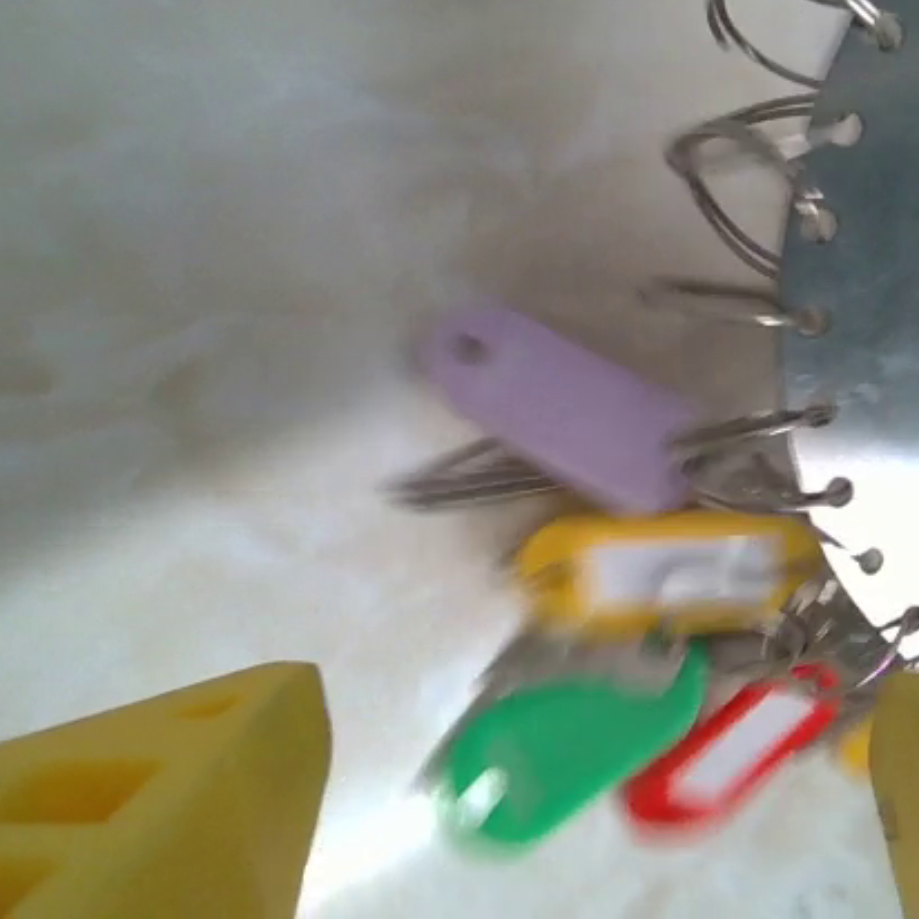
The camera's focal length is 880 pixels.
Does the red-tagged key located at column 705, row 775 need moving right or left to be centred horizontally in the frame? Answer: Left.
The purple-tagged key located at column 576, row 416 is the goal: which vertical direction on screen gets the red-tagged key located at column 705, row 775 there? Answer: Up.
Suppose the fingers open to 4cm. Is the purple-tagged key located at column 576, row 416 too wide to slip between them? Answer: No.
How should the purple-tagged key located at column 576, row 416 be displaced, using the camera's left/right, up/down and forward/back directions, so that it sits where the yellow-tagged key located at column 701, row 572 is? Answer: Right 1.9cm, down 2.4cm, back 0.5cm.
